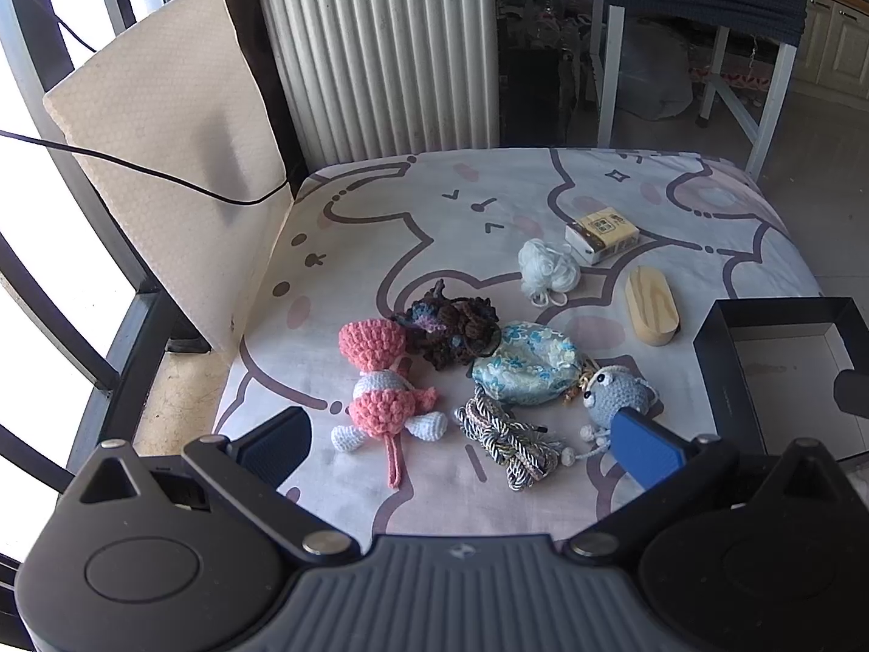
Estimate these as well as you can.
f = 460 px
A card covers exactly one half of the image, left or right. Which half must it be if the yellow tissue pack seen at (605, 233) is hidden?
right
If a level laser beam moves downward across the image from its top, which of the white yarn puff seen at (547, 267) or the pink crochet doll seen at (381, 385) does it cross first?
the white yarn puff
Going to the wooden oval block seen at (652, 306) after the pink crochet doll seen at (381, 385), would the gripper head left or right?
right
For the shortest reach from an image edge to the cream foam board seen at (171, 154), should the arm enter from the left or right edge?
left
If you kept only the pixel columns with index above width / 2, would the grey crochet toy seen at (620, 394) still be visible?
yes
